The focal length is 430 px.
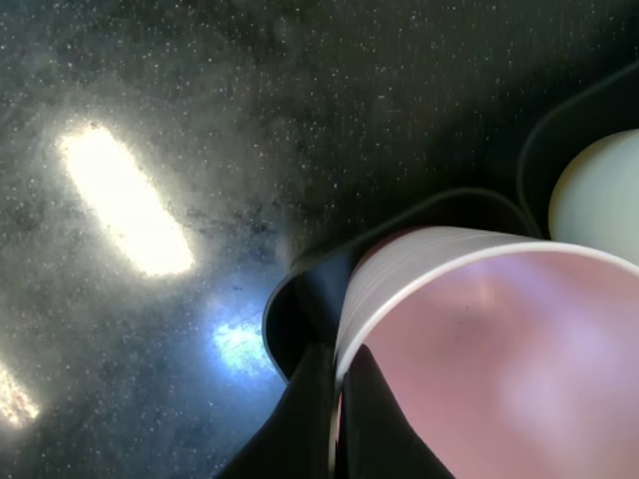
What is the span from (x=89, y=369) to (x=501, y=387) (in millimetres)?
158

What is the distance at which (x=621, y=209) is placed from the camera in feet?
0.426

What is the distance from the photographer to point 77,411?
179 mm

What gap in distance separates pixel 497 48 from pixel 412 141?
0.048m

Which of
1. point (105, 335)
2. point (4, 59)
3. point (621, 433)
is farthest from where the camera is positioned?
point (105, 335)

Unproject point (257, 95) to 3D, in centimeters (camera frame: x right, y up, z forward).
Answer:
(-2.3, 5.4, 16.0)

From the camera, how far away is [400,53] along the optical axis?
164 millimetres

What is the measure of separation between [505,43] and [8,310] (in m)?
0.221

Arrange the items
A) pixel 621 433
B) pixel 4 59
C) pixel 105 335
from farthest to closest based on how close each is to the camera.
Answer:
pixel 105 335
pixel 4 59
pixel 621 433

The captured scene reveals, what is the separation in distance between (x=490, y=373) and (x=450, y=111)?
9.8 cm

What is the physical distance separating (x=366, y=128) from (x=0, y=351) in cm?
17.1

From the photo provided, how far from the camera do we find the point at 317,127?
165 mm

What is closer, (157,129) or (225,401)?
(157,129)

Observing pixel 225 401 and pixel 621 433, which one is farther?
pixel 225 401

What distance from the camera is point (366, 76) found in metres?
0.164

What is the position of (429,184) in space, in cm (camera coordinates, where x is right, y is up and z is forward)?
(4.4, 2.2, 17.4)

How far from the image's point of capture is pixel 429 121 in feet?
0.554

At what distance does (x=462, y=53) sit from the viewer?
0.544 feet

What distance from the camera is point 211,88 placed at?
15.8 centimetres

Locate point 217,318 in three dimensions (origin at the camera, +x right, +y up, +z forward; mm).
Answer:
(-42, -33, 177)

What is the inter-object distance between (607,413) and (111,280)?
169 mm

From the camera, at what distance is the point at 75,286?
0.169m
